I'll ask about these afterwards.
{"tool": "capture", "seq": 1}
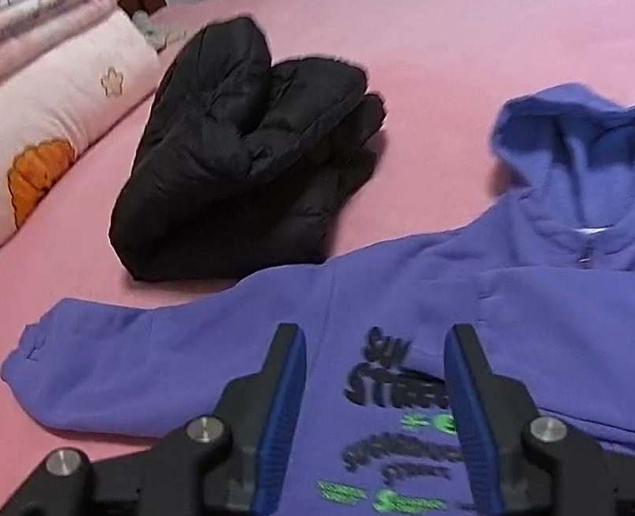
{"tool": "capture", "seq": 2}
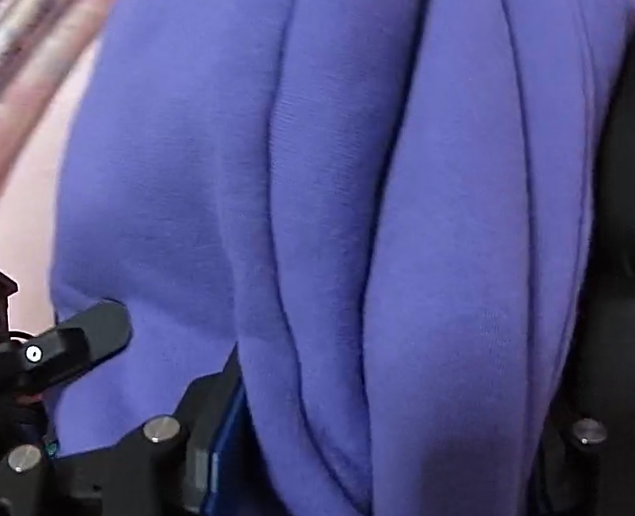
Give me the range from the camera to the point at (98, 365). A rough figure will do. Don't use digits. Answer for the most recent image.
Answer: one hundred fifty-seven millimetres
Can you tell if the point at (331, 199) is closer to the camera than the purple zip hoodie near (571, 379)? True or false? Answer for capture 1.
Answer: false
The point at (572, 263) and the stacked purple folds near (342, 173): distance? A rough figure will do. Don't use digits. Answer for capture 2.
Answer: forty-five millimetres
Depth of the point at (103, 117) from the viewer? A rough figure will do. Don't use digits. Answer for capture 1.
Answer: eight hundred seventy-six millimetres
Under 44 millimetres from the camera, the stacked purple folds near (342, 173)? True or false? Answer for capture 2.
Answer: false
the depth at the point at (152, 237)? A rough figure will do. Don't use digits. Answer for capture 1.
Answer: four hundred seventy-seven millimetres
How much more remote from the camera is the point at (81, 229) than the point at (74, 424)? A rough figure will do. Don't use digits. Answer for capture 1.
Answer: two hundred sixty-five millimetres
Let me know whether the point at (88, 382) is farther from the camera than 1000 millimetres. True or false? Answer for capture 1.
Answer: false
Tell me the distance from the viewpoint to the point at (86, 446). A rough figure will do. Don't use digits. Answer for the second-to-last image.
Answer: three hundred eighty-six millimetres
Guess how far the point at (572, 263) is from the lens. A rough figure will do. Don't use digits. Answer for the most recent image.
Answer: seventy-nine millimetres
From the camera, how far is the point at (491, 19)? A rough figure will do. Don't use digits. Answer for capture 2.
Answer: eighty-one millimetres
